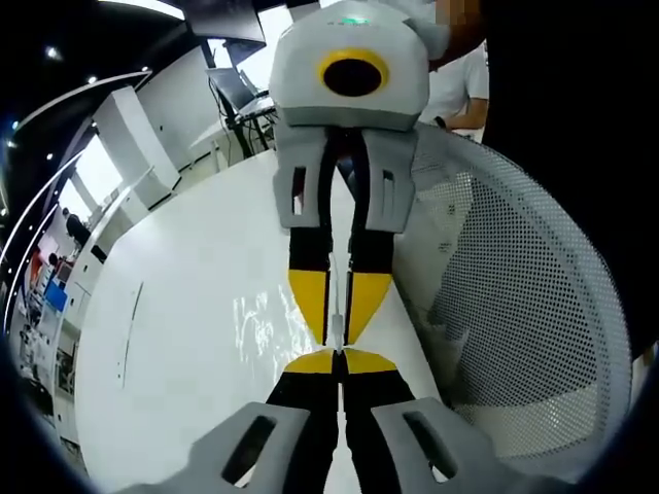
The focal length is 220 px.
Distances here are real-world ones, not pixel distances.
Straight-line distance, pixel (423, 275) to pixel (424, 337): 77 mm.
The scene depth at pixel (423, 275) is 256 mm.
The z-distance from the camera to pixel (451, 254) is 219 mm.
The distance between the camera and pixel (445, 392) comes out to 178 mm.
